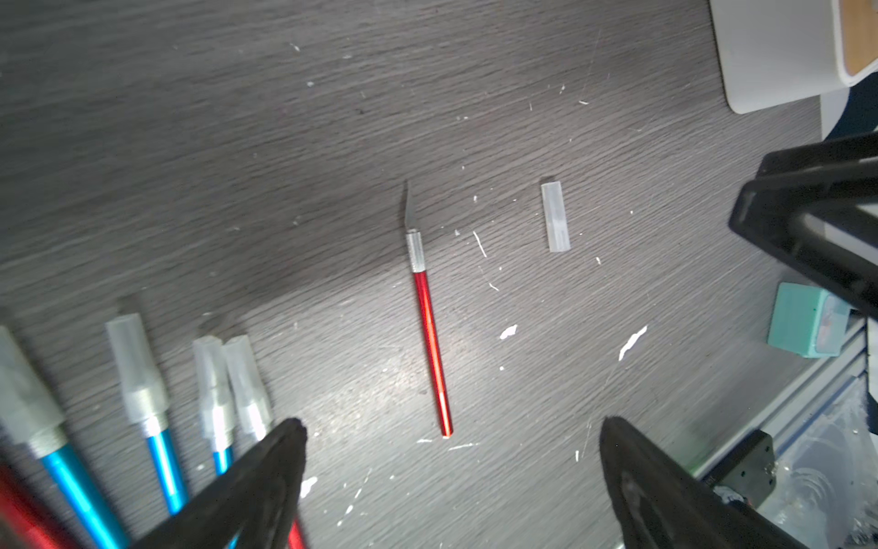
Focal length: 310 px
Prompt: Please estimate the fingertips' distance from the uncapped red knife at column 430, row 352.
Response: 3.1 in

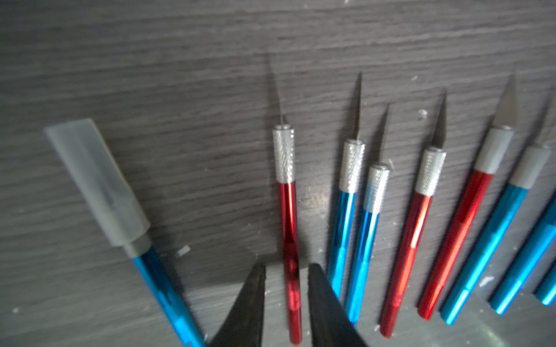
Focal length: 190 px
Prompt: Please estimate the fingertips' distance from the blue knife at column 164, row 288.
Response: 2.1 in

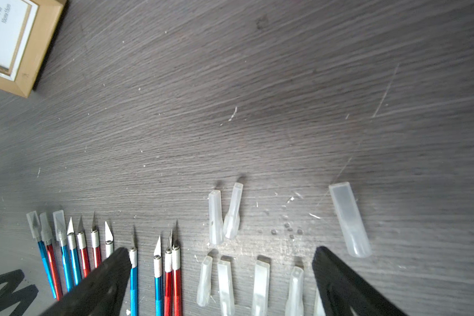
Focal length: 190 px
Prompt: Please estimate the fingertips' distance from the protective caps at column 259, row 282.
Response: 3.3 in

